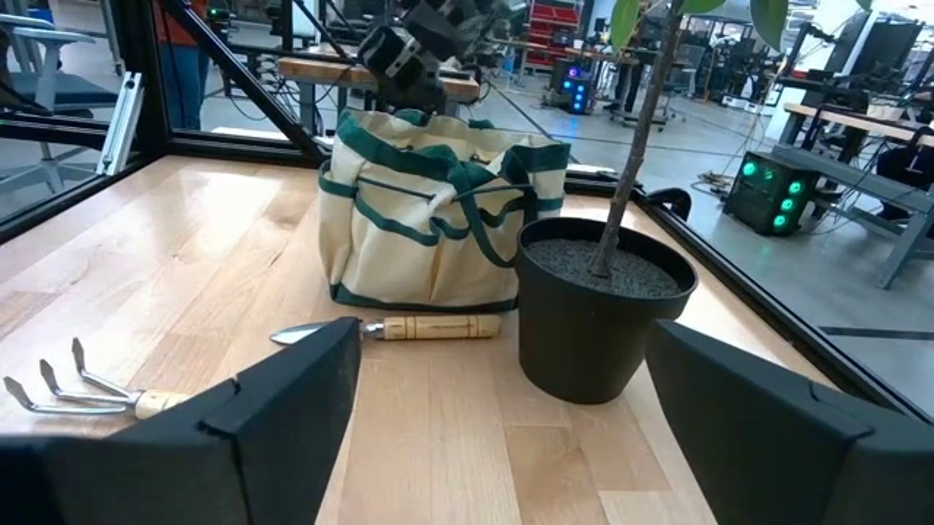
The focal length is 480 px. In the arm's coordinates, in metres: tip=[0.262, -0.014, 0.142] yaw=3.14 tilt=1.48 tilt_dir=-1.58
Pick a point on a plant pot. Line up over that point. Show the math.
Plant pot: at (599, 309)
Spot straight below the gripper: below the image
Offset right in the image ≈ 0.076 m
Offset up in the image ≈ 0.146 m
Image right, in the arm's axes = (cos(yaw), sin(yaw)) = (cos(3.14), sin(3.14)) = (-1.000, 0.002)
Image up, in the arm's axes = (-sin(yaw), cos(yaw)) = (-0.002, -1.000)
Move = offset right × image right + offset up × image up = 0.076 × (-1.000, 0.002) + 0.146 × (-0.002, -1.000) = (-0.076, -0.146) m
Target = tip + move = (0.262, -0.014) + (-0.076, -0.146) = (0.186, -0.160) m
Length of the move = √((-0.076)² + (-0.146)²) = 0.165 m
Lined up before the move (within 0.02 m)? 0.165 ≥ 0.02, so no
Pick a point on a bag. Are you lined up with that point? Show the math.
Bag: at (423, 219)
Spot straight below the gripper: below the image
Offset right in the image ≈ -0.033 m
Offset up in the image ≈ 0.224 m
Image right, in the arm's axes = (cos(yaw), sin(yaw)) = (cos(3.14), sin(3.14)) = (-1.000, 0.002)
Image up, in the arm's axes = (-sin(yaw), cos(yaw)) = (-0.002, -1.000)
Move = offset right × image right + offset up × image up = -0.033 × (-1.000, 0.002) + 0.224 × (-0.002, -1.000) = (0.033, -0.224) m
Target = tip + move = (0.262, -0.014) + (0.033, -0.224) = (0.295, -0.238) m
Length of the move = √(0.033² + (-0.224)²) = 0.226 m
Lined up (within 0.02 m)? 0.226 ≥ 0.02, so no
